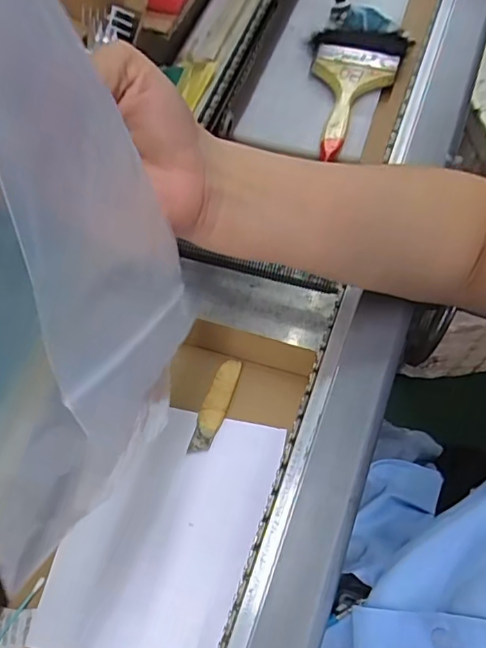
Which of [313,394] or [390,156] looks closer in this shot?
[313,394]

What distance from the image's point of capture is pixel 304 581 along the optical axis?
0.275 meters

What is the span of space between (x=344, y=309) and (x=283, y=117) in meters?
0.380

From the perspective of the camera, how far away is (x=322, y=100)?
2.364 ft

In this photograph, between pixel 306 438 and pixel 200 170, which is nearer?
pixel 200 170

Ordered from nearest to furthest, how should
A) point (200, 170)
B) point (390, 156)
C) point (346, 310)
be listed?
point (200, 170) → point (346, 310) → point (390, 156)

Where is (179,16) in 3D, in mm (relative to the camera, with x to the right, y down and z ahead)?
(-71, -274, 583)

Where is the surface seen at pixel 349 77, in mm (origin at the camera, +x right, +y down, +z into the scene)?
(110, -259, 713)

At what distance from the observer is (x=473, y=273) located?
360 millimetres

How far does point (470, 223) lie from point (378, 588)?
224 mm

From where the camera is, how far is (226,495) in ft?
1.365

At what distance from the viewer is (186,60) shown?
54.7 cm

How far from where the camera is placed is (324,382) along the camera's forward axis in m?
0.359

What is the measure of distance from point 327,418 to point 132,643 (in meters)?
0.220

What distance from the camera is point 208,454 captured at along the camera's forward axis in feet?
1.420

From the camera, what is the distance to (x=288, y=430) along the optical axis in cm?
45.1

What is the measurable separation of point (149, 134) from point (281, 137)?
18.03 inches

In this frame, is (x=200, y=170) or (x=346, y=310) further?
(x=346, y=310)

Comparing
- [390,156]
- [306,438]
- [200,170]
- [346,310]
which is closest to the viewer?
[200,170]

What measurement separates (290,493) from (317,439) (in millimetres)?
41

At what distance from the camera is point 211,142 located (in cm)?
29.0

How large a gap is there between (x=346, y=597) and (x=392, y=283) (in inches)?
9.37

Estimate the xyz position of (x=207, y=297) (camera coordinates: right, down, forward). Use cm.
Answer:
(-4.0, -1.6, 53.6)
